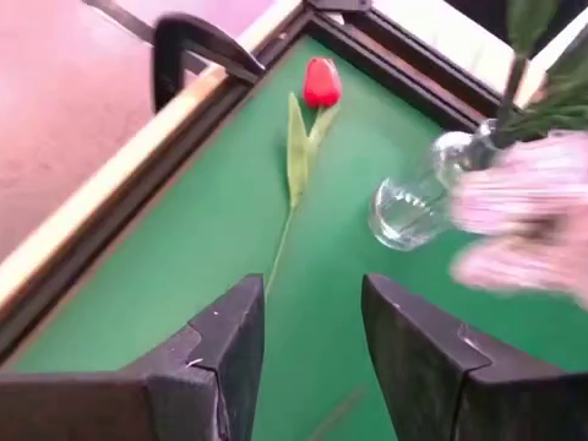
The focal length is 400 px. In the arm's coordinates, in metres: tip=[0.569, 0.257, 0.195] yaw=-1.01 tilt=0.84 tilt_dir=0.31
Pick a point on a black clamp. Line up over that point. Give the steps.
Black clamp: at (188, 49)
Going straight down, the gripper lands at: (220, 369)
Offset right in the image ≈ -0.049 m
Offset up in the image ≈ 0.258 m
Image right, in the arm's axes = (cos(yaw), sin(yaw)) = (cos(-1.01), sin(-1.01)) = (0.532, -0.847)
Image up, in the arm's axes = (-sin(yaw), cos(yaw)) = (0.847, 0.532)
Move = offset right × image right + offset up × image up = -0.049 × (0.532, -0.847) + 0.258 × (0.847, 0.532) = (0.192, 0.179) m
Goal = tip + move = (0.569, 0.257) + (0.192, 0.179) = (0.761, 0.436) m
Length of the move = √(0.192² + 0.179²) = 0.262 m
Lined up before moving (within 0.02 m)? 0.262 ≥ 0.02, so no
